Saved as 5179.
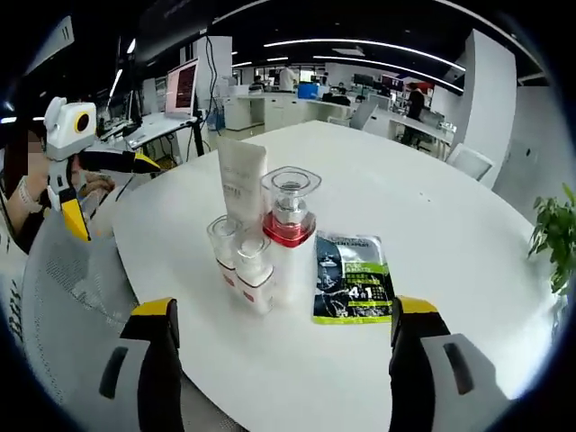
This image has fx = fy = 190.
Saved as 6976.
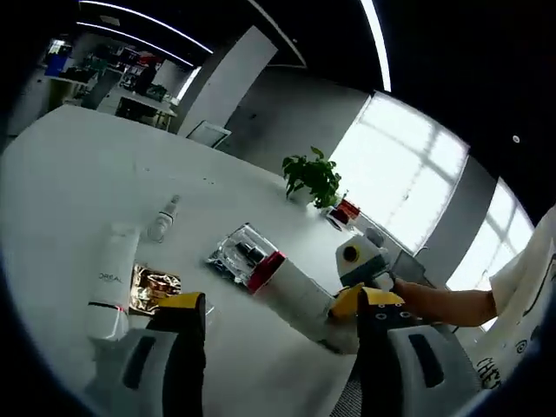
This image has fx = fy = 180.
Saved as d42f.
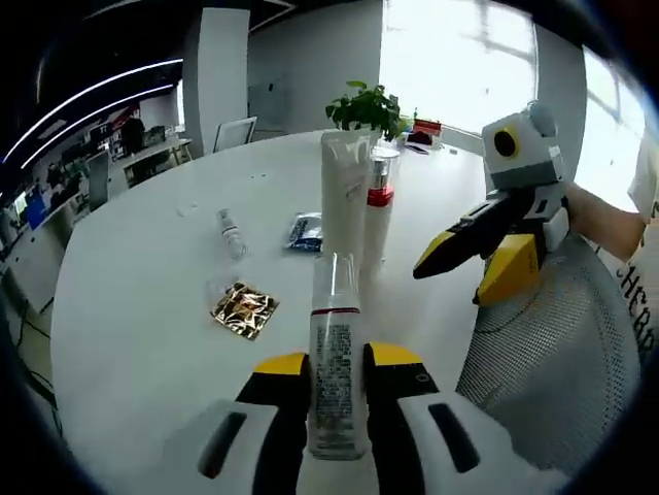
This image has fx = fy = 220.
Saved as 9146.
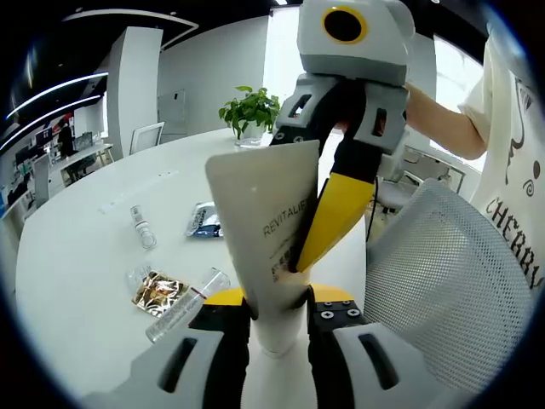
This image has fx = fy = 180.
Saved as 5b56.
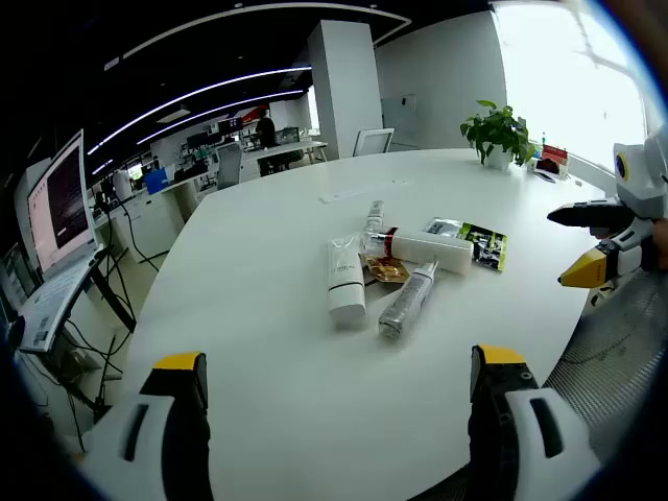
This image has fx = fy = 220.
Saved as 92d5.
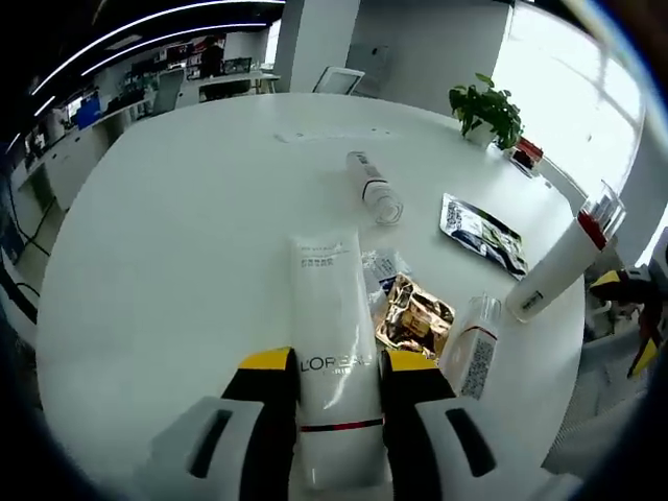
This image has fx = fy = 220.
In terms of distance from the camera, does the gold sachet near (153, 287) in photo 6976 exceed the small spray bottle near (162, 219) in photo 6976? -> no
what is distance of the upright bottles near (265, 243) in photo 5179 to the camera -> 0.15m
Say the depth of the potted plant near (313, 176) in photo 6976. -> 0.97m
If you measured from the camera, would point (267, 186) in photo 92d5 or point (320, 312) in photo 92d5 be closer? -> point (320, 312) in photo 92d5
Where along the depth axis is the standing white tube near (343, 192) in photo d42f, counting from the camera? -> 0.15m
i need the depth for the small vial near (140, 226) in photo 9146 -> 0.25m
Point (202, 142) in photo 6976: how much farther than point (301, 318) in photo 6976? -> 1.07m
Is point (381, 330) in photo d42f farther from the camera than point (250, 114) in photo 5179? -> no
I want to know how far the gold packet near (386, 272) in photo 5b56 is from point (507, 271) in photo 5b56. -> 0.19m
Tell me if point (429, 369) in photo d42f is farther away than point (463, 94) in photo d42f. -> no
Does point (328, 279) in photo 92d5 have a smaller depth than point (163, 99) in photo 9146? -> yes
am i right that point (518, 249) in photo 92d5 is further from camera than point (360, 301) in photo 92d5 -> yes
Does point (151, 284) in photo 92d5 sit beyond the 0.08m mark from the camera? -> yes
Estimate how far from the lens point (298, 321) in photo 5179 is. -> 0.21m
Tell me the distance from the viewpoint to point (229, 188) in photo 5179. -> 0.17m
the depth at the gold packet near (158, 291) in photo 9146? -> 0.18m
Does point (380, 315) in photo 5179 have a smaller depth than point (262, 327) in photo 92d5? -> no
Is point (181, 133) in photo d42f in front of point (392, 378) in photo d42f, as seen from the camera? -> no
